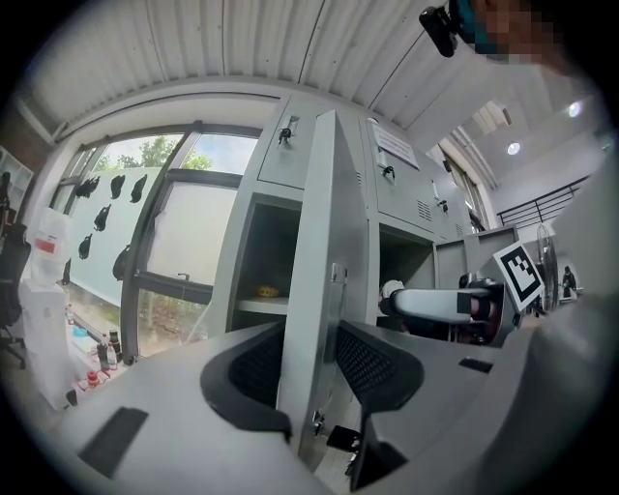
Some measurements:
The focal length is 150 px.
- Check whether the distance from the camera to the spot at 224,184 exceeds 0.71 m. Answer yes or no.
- yes
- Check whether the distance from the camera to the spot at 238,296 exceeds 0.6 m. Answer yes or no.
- no
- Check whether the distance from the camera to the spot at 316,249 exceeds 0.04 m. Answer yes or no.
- yes
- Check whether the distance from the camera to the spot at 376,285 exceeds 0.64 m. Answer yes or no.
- no
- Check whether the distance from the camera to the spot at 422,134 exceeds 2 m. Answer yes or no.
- no
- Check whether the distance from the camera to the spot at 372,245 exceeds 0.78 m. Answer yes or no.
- no
